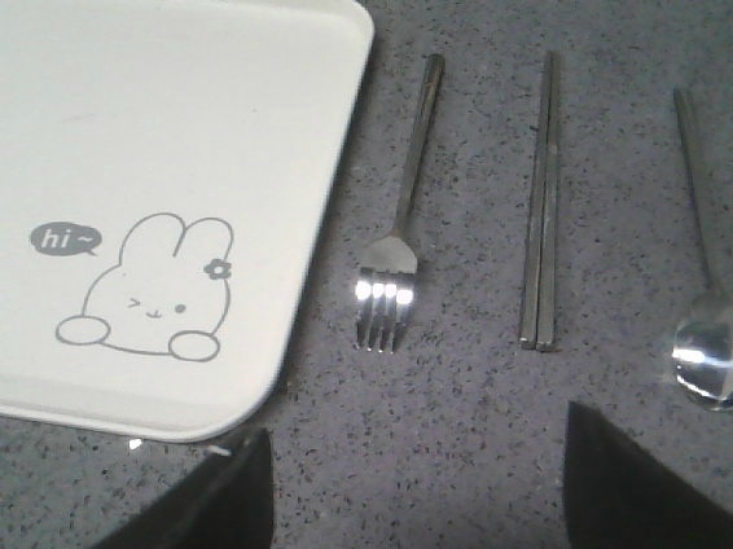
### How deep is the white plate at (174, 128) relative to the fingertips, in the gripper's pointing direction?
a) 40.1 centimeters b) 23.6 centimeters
b)

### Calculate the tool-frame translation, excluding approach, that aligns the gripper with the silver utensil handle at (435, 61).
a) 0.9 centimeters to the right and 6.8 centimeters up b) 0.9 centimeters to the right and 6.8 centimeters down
a)

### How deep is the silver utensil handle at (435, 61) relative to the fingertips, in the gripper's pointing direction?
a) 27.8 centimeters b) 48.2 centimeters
a)

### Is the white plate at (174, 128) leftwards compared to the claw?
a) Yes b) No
a)

